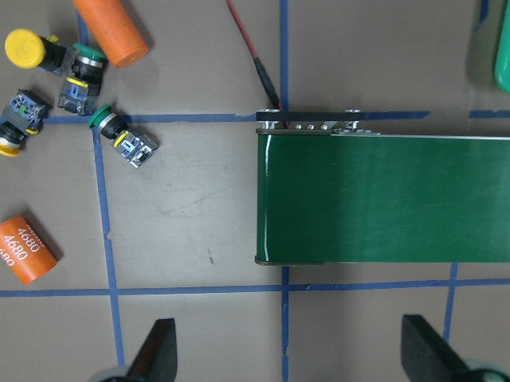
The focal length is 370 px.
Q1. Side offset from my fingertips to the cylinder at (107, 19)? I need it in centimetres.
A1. left by 17.8 centimetres

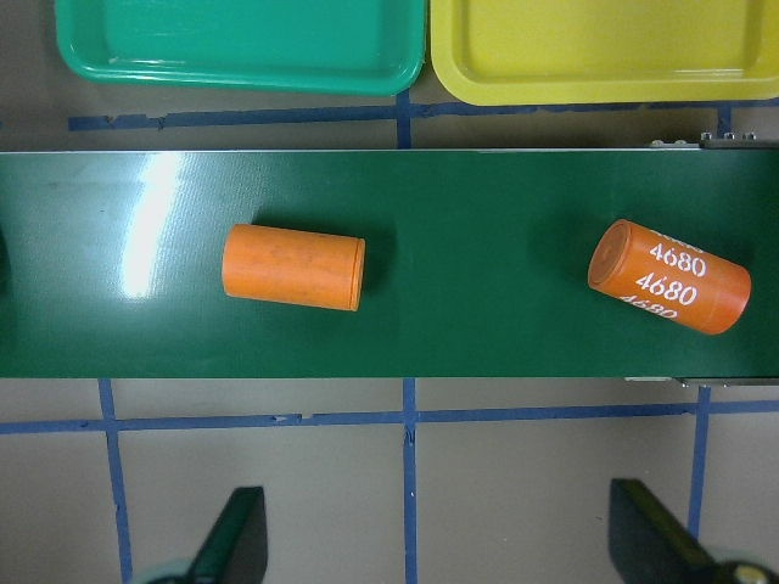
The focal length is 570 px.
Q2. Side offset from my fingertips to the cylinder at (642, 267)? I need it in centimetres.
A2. right by 13.2 centimetres

